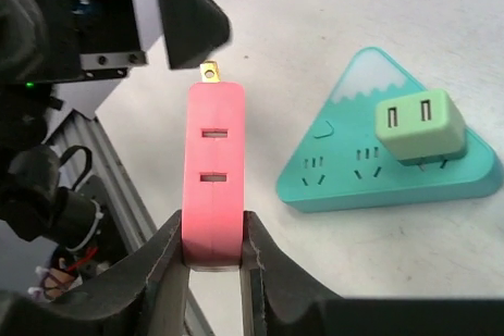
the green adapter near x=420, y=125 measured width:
2 inches
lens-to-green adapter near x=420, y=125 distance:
9 inches
